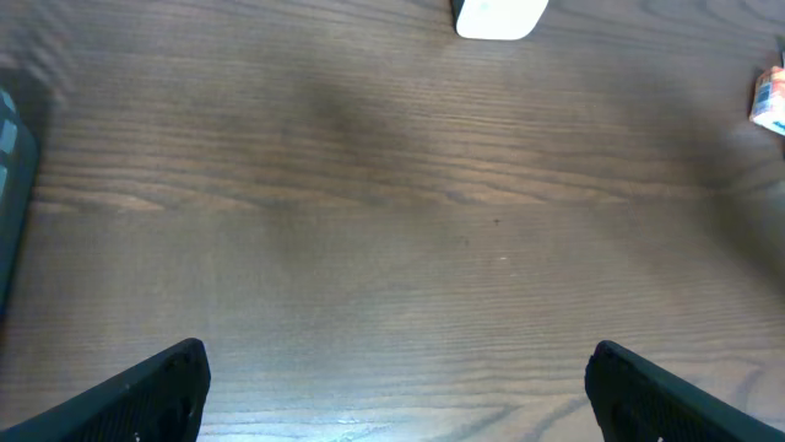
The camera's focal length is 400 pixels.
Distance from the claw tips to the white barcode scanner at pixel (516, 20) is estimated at 0.42 metres.
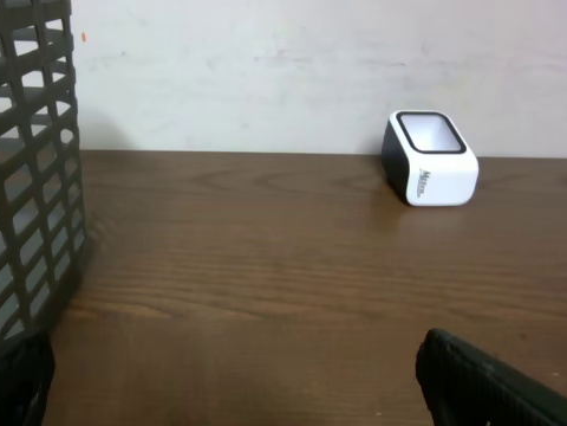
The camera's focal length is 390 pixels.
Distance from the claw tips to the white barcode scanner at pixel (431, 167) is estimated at 0.44 metres.
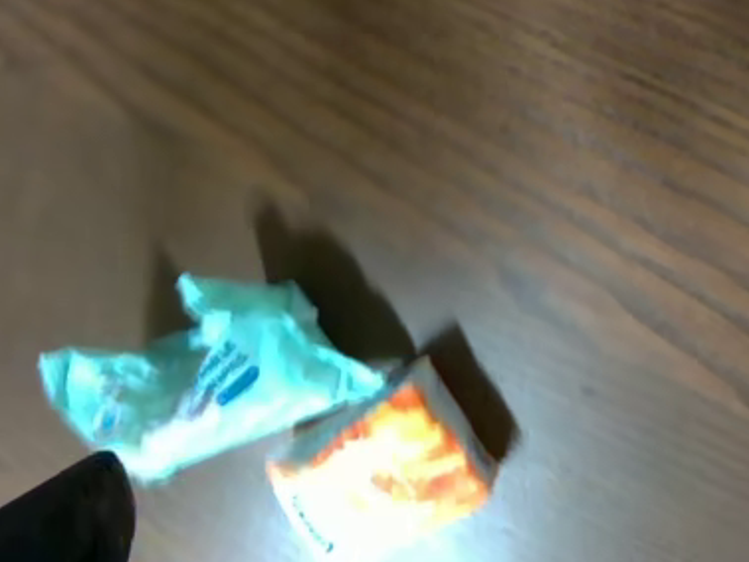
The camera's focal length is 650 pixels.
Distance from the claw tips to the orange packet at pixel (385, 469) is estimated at 0.14 metres.
